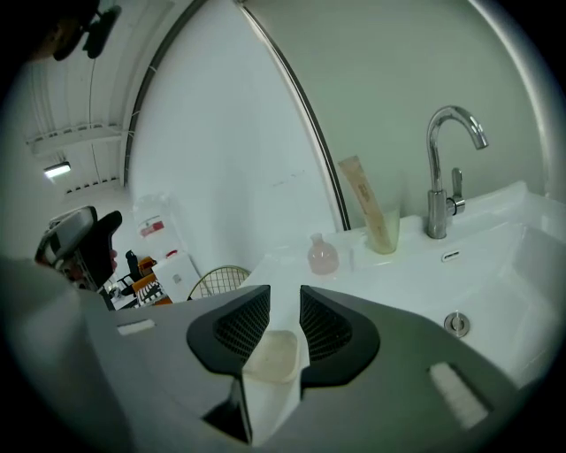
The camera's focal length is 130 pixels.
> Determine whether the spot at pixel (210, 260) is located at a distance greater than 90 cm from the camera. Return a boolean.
False
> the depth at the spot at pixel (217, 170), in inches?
19.7
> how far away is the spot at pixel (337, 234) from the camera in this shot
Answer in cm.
36.4
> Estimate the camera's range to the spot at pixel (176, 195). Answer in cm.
72.6
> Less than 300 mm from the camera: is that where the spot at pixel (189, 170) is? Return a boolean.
False
